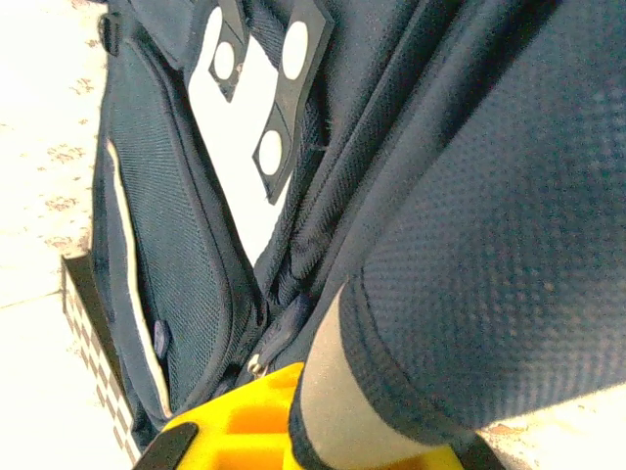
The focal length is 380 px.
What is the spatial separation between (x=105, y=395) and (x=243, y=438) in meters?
0.700

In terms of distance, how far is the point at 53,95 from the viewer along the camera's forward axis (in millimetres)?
373

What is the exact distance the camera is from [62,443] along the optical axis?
2.196ft

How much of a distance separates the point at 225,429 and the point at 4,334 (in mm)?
869

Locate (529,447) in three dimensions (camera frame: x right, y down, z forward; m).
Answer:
(0.098, 0.098, 0.173)

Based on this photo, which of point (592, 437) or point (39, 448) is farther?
point (39, 448)

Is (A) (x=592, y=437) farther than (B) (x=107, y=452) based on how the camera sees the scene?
No

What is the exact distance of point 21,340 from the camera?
716 mm

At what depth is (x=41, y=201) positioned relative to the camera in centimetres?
48.8

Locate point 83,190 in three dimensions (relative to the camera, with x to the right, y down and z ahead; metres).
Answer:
(-0.314, -0.060, 0.514)

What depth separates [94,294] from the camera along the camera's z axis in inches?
23.77

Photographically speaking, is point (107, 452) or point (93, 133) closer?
point (93, 133)

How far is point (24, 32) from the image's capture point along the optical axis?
1.032 ft

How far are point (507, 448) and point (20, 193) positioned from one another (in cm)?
55.0

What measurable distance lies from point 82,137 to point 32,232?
0.194m

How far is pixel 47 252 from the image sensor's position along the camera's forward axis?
590 mm

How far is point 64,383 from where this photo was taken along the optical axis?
2.345 ft
